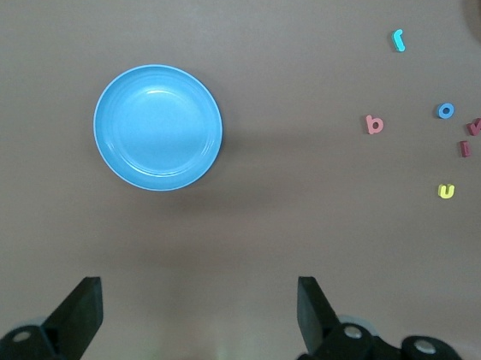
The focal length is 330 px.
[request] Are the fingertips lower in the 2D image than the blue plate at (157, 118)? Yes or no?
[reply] yes
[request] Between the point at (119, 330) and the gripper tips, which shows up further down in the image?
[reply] the point at (119, 330)
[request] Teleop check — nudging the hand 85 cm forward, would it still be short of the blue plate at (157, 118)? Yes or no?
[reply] no
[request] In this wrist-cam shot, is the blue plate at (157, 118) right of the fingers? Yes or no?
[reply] no
